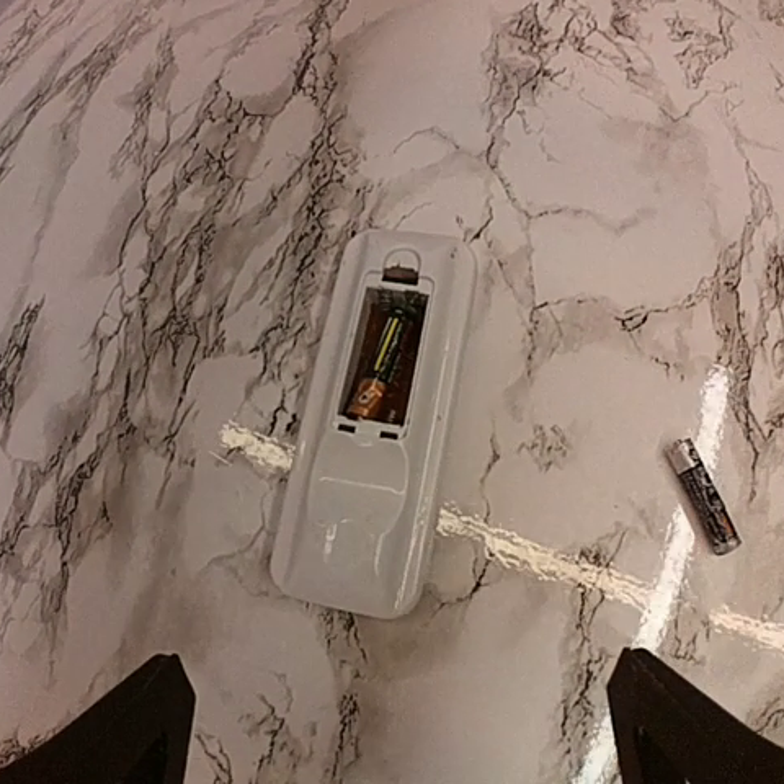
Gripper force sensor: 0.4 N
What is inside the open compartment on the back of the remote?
A battery
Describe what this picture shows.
A white remote lies face down on a marble-patterned surface with its battery compartment open and one battery inside, while another battery lies to its right and dark gripper fingers show at the bottom corners.
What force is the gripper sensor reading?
0.4 N
Confirm or deny: the remote at pixel (376, 428) is wider than 7 centimeters. Write 1 for yes and 0 for no.
0
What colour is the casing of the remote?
White
What is the maximum extent of the remote at pixel (376, 428)? (in centimetres)
12.8 centimeters.
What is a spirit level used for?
It is used to check whether a surface is level or upright.
